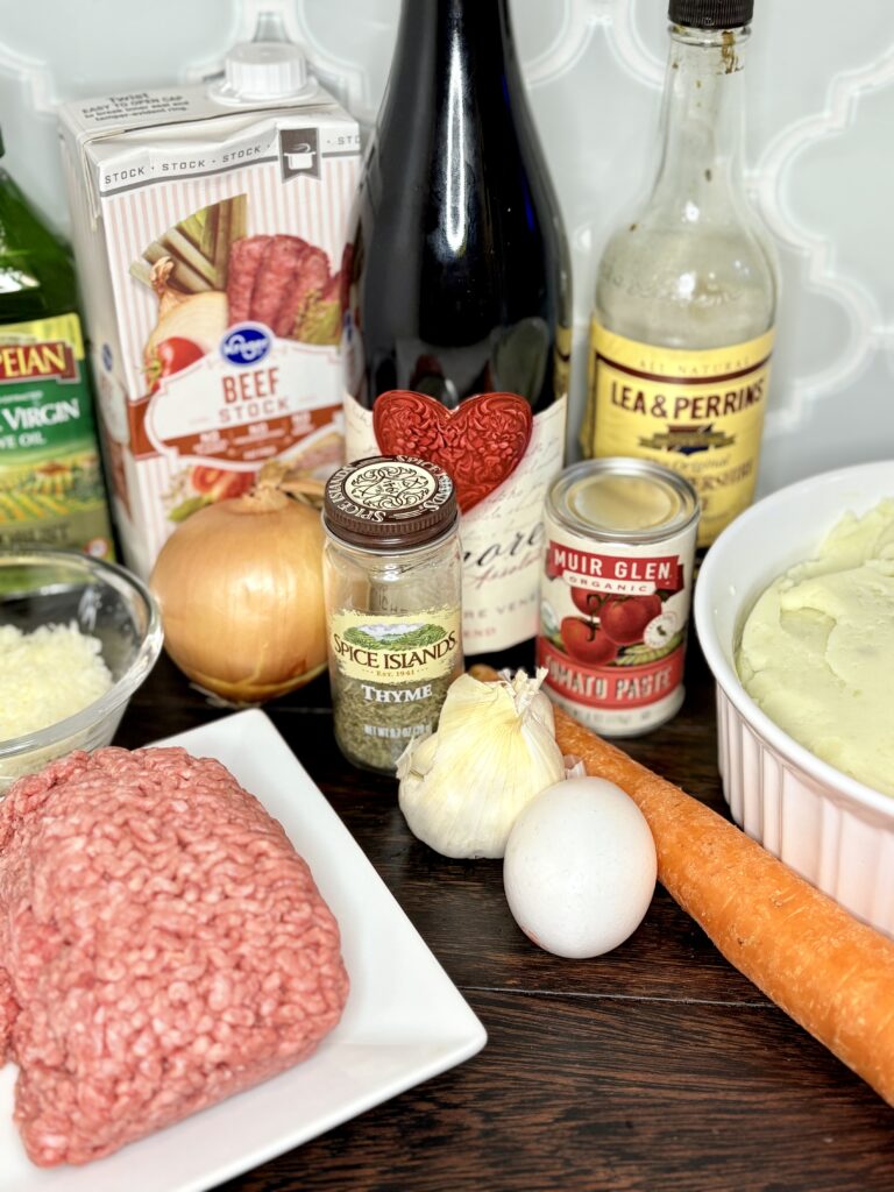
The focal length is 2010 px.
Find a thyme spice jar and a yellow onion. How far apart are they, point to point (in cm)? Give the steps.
Thyme spice jar: pixel (390, 603), depth ≈ 69.8 cm
Yellow onion: pixel (245, 596), depth ≈ 72.3 cm
Gap in the image plane ≈ 5.3 cm
Depth gap = 72.3 - 69.8 = 2.5 cm
Distance = √(gap in the image plane² + depth gap²) = √(5.3² + 2.5²) = 5.9 cm
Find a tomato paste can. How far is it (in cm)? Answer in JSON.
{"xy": [617, 593], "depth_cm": 70.2}
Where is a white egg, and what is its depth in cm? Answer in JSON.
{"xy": [580, 866], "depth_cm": 63.3}
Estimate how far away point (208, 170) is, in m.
0.700
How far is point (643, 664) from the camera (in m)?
0.722
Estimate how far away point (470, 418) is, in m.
0.713
